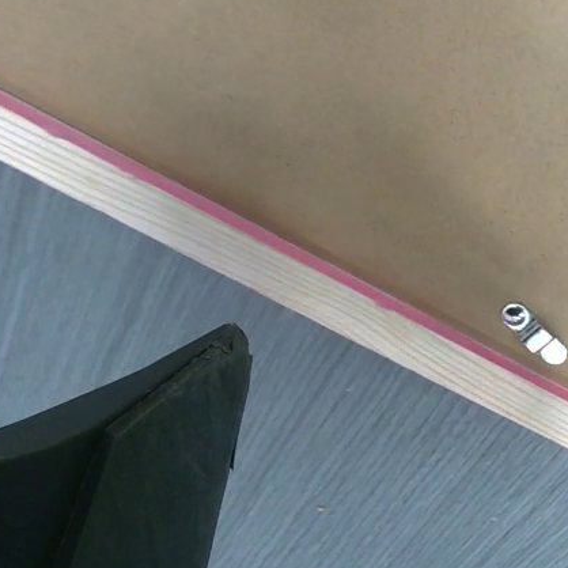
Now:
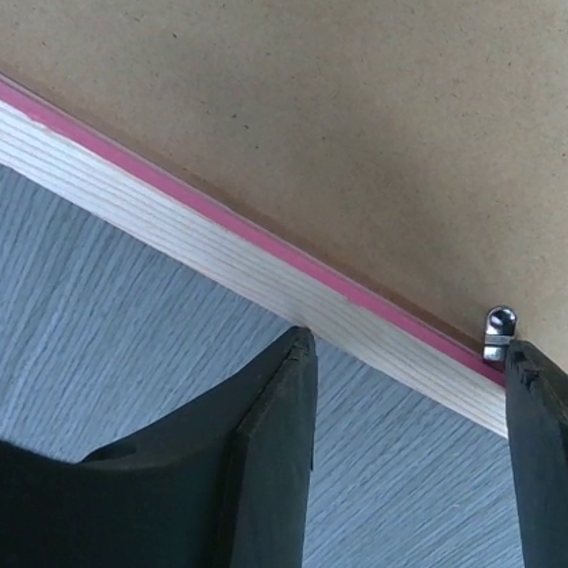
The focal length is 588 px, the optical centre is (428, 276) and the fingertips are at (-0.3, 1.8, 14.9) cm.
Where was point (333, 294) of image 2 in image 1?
[367, 301]
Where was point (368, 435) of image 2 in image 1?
[406, 449]
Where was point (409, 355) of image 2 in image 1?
[437, 354]
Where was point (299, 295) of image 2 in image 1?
[337, 302]
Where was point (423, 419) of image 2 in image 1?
[454, 428]
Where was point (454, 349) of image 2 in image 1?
[476, 347]
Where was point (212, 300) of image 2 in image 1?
[264, 323]
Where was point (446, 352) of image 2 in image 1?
[471, 349]
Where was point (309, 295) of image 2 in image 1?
[345, 302]
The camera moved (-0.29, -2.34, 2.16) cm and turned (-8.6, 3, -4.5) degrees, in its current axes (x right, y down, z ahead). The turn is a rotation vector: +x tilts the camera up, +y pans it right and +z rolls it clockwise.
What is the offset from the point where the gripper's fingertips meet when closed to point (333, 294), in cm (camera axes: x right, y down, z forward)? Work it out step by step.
Match in image 1: (367, 301)
Lens distortion: small
With the camera's turn undone = (367, 301) rotated by (8.6, -3, 4.5) degrees = (337, 206)
Parallax in y = 206 - 294 = -88 px
Pixels from centre = 206 - 276 = -70 px
Depth = (focal length × move down - pixels from centre × move ahead) / parallax = (588 × (-2.34) - (-70) × 2.16) / (-88) = (-1375.92 - (-151.2)) / (-88) = -1224.72 / (-88) = 13.9 cm
Right of the camera = (x - centre x) × depth / focal length = (333 - 428) × 13.9 / 588 = -2.2 cm
Down from the camera = (y - centre y) × depth / focal length = (294 - 276) × 13.9 / 588 = 0.4 cm
Offset = (right, down, depth) - fingertips = (-2.2, 0.4, 13.9) - (-0.3, 1.8, 14.9) = (-1.9, -1.4, -1.0) cm
Is that point where the fingertips would close? maybe
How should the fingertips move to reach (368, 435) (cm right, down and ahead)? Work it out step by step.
Match in image 1: (406, 449)
Lens distortion: small
With the camera's turn undone = (406, 449) rotated by (8.6, -3, 4.5) degrees = (366, 354)
Parallax in y = 354 - 435 = -81 px
Pixels from centre = 354 - 276 = 78 px
Depth = (focal length × move down - pixels from centre × move ahead) / parallax = (588 × (-2.34) - 78 × 2.16) / (-81) = (-1375.92 - 168.48) / (-81) = -1544.4 / (-81) = 19.1 cm
Right of the camera = (x - centre x) × depth / focal length = (368 - 428) × 19.1 / 588 = -1.9 cm
Down from the camera = (y - centre y) × depth / focal length = (435 - 276) × 19.1 / 588 = 5.2 cm
Offset = (right, down, depth) - fingertips = (-1.9, 5.2, 19.1) - (-0.3, 1.8, 14.9) = (-1.6, 3.4, 4.2) cm
Is that point where the fingertips would close? no
